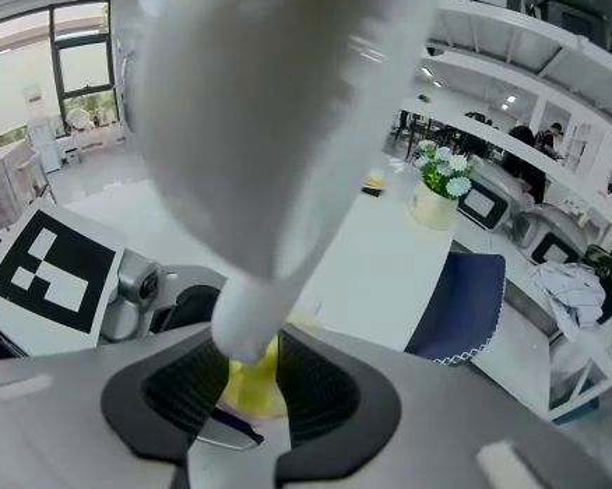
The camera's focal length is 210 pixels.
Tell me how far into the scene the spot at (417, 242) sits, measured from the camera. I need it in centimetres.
43.1 centimetres
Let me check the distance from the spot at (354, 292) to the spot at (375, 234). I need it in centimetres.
16.5 centimetres
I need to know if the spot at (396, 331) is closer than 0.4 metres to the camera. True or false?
True
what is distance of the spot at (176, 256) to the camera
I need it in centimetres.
27.2 centimetres
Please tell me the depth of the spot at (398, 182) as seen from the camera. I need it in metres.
0.690 metres
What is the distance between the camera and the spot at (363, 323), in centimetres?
26.5 centimetres
